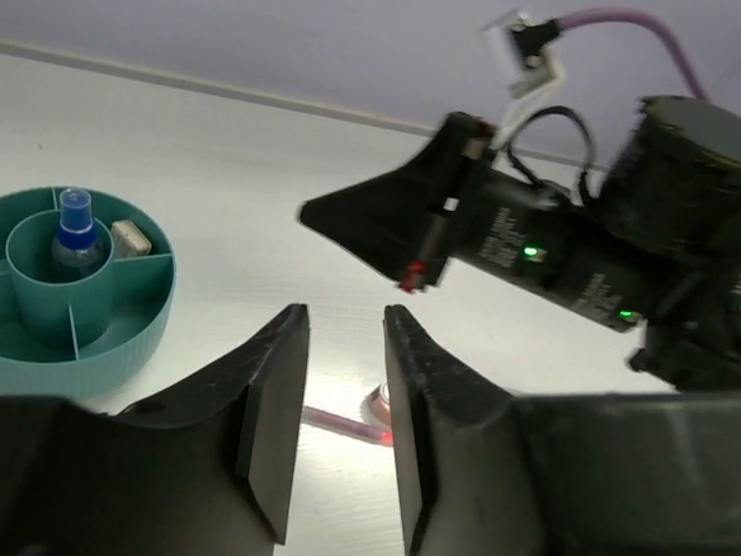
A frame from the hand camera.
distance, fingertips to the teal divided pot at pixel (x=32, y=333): 31 centimeters
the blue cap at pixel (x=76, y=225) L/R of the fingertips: left
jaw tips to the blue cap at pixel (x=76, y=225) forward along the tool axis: 13 centimeters
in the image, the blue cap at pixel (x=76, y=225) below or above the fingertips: above
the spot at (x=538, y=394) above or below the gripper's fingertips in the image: below
